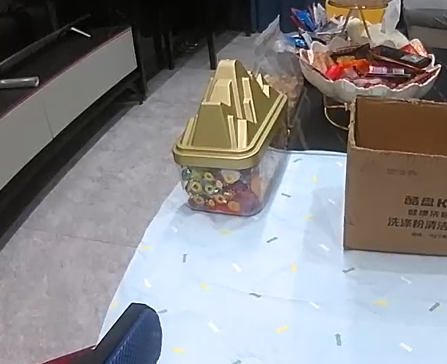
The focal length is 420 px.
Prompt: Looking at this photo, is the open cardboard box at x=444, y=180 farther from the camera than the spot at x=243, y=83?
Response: no

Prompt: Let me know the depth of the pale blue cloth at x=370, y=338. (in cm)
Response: approx. 39.2 cm

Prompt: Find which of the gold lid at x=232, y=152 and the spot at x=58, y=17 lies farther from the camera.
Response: the spot at x=58, y=17

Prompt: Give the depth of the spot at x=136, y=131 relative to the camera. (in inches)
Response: approx. 69.7 in

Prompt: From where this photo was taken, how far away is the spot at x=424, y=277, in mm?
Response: approx. 443 mm

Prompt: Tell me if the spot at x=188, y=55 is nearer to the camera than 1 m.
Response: no

